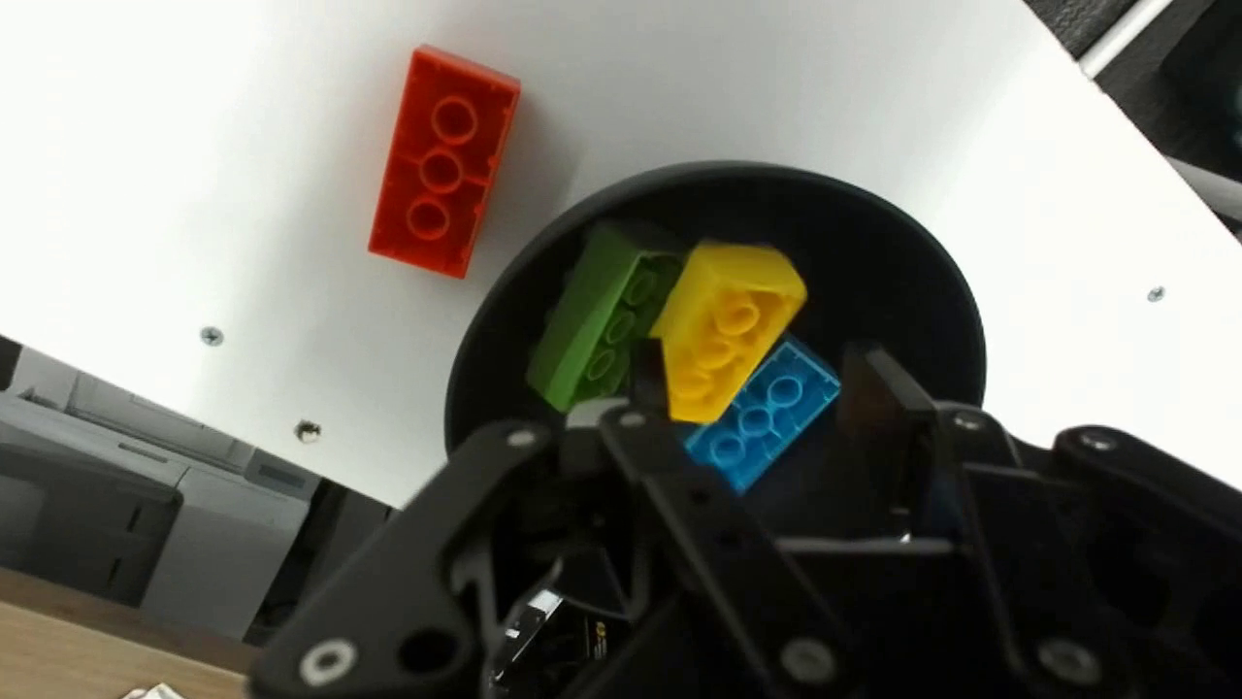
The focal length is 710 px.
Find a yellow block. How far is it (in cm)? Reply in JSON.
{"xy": [739, 292], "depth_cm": 19.5}
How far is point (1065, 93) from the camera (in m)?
0.250
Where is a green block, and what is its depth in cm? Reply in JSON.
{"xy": [627, 268], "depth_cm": 20.4}
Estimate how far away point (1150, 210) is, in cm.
27.6
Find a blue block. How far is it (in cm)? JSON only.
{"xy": [791, 389], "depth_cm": 24.8}
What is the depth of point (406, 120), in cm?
21.2
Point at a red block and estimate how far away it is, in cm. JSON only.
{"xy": [459, 100], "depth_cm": 21.0}
